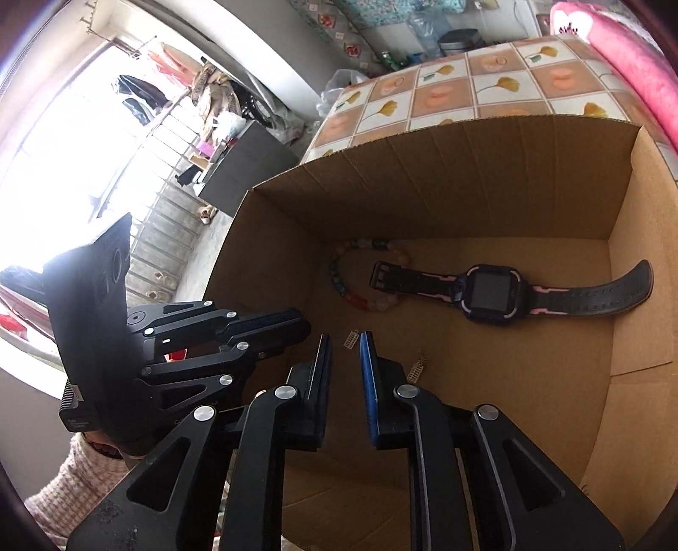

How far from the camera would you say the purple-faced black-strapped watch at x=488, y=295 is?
15.8 cm
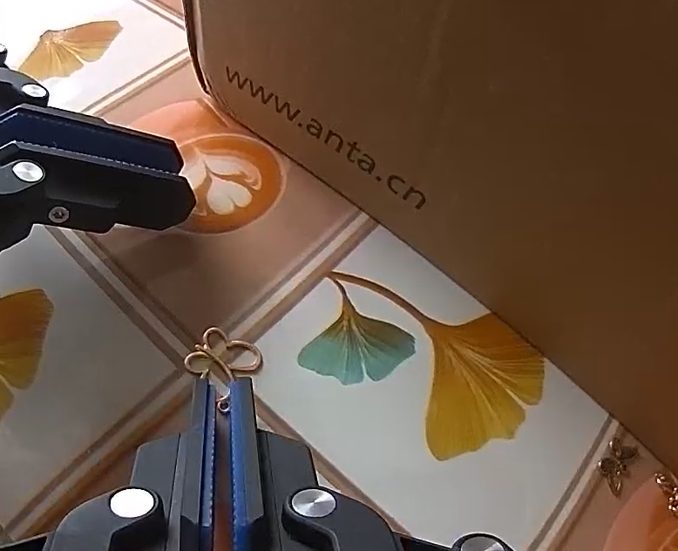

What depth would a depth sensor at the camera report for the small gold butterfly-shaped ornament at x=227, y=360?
13.2 cm
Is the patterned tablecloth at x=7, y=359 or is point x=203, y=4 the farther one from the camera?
point x=203, y=4
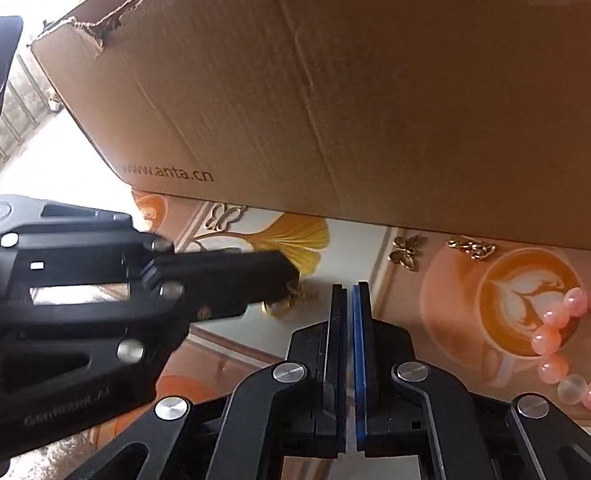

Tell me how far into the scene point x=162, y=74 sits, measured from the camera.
13.4 cm
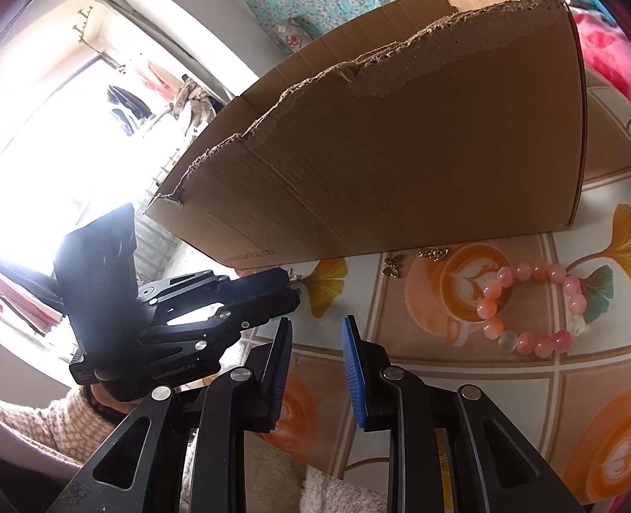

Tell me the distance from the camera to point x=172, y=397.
6.2 cm
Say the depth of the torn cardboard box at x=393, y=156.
8.9 cm
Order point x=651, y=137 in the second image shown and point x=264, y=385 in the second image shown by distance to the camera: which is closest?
point x=651, y=137 in the second image shown
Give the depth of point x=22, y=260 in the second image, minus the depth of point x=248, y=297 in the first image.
-8.6 cm
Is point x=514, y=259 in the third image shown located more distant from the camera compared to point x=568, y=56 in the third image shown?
yep
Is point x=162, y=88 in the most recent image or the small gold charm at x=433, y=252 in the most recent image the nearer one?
the small gold charm at x=433, y=252 in the most recent image
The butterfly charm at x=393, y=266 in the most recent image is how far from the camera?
14.5 cm
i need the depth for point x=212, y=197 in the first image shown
128.3 cm
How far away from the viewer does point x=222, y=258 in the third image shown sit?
14.6 cm
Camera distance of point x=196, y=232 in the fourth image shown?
19.5 cm
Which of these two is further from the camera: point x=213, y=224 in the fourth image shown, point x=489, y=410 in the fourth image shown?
point x=213, y=224 in the fourth image shown
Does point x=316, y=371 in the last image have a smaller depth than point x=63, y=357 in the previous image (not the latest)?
nope
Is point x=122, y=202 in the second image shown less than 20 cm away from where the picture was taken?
yep
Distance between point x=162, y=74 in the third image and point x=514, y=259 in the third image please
15.8 cm
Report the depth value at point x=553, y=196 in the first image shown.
12.4 cm
